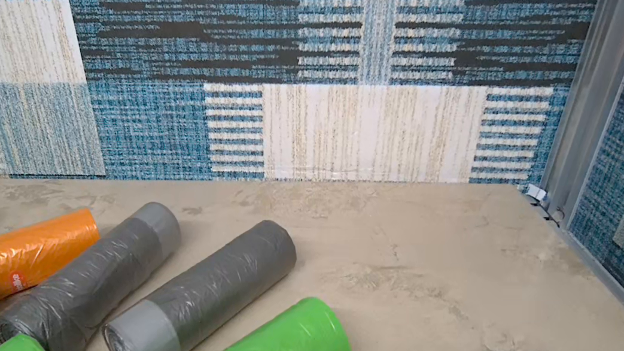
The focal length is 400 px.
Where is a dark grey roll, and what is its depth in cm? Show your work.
Location: (154, 333)
Endpoints: (183, 273), (221, 324)
Size in pixels = √((221 - 183)² + (324 - 273)²) = 64 px
Real size ≈ 4.3 cm
Depth = focal length · real size / size in pixels = 400 · 4.3 / 64 = 26.9 cm
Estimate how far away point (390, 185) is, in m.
0.49
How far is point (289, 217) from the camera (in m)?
0.43
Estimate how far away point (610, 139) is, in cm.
41.4
